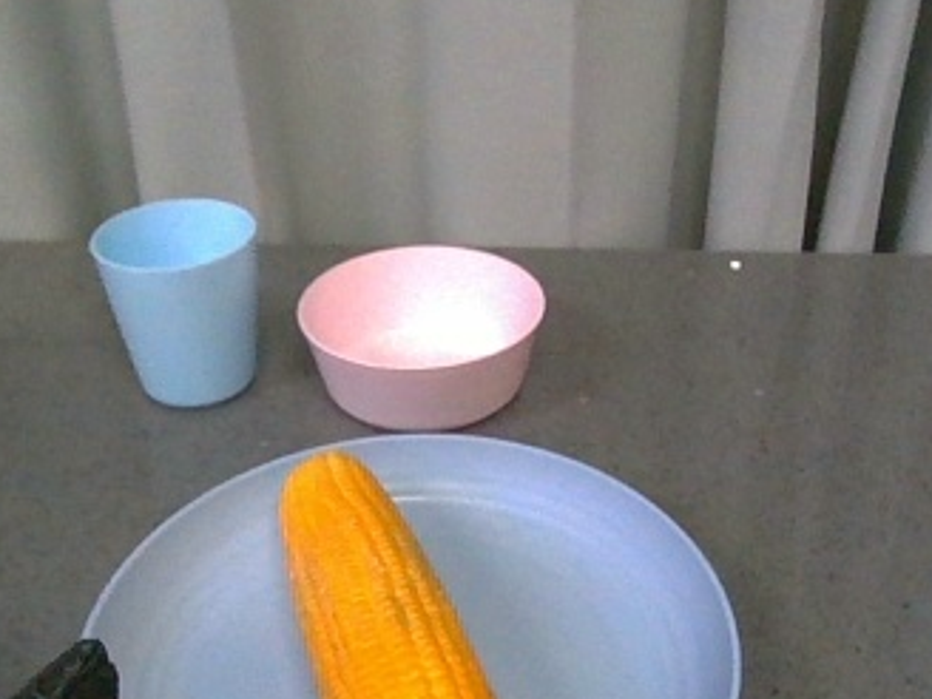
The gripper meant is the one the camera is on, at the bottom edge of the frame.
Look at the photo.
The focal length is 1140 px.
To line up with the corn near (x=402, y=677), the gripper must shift left.
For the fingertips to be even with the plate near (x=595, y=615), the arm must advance 25.7 centimeters.
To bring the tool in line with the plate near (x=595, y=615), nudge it right.
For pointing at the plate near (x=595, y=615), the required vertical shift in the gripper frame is down.
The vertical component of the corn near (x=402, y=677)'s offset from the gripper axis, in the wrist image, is 17.5 centimeters down.
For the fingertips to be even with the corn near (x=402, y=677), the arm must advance 18.5 centimeters.
